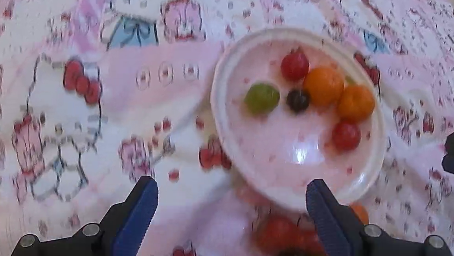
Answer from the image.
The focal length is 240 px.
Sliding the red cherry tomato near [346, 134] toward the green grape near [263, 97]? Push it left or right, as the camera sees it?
left
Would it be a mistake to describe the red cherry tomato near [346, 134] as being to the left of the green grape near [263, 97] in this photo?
yes
